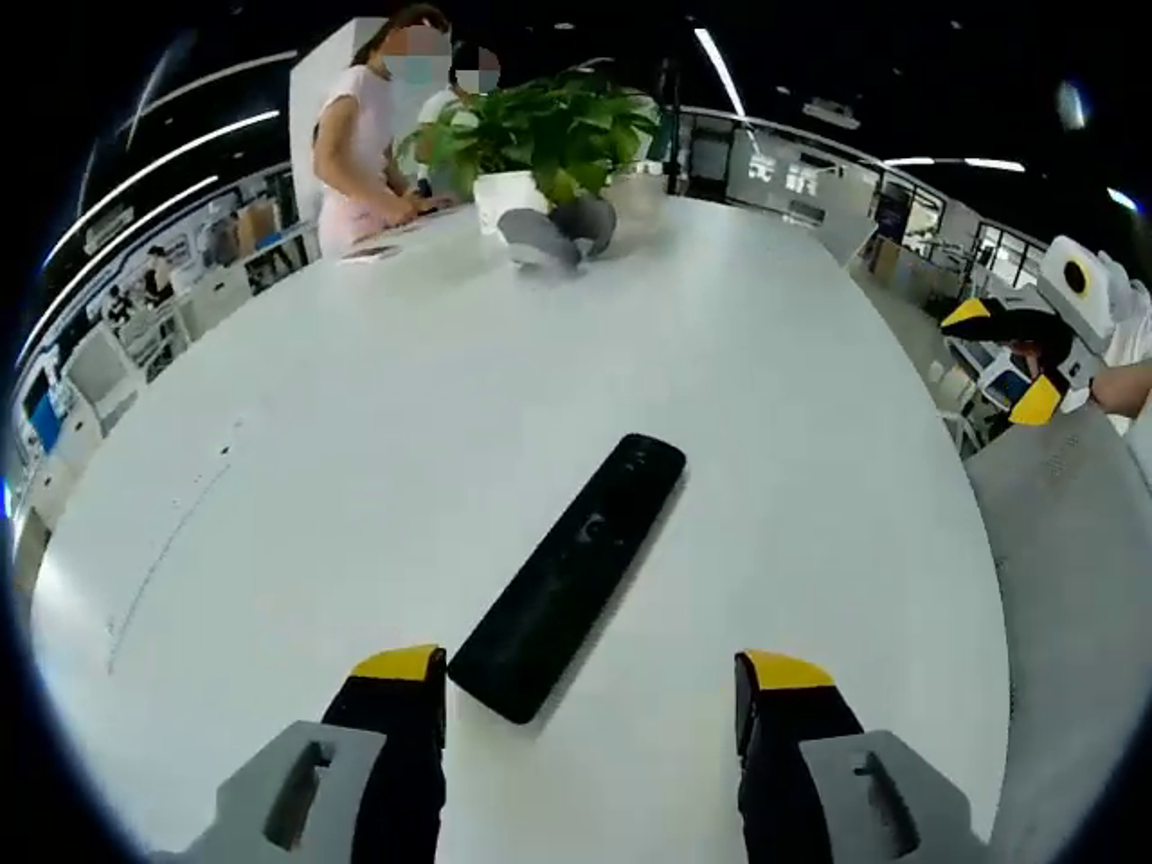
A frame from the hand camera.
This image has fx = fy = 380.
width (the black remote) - 37 mm
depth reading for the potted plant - 362 mm
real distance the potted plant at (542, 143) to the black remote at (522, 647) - 542 mm
